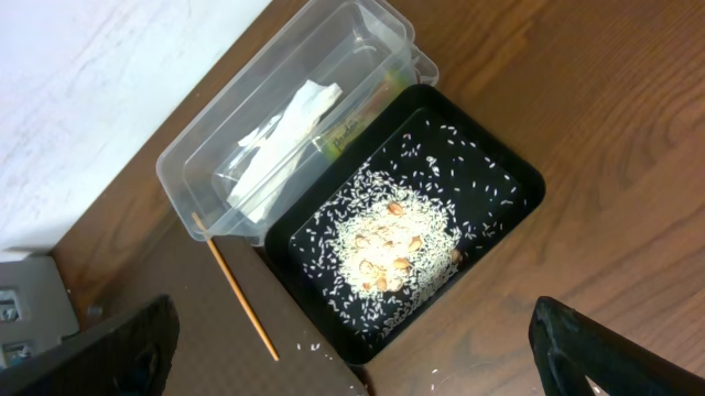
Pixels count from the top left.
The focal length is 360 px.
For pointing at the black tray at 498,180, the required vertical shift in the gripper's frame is down.
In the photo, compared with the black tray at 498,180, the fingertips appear lower.
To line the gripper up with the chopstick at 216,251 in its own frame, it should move 18.5 cm left and 20.2 cm down.
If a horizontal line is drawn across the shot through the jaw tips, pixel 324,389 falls below it.
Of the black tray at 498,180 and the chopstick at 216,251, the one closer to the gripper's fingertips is the black tray.
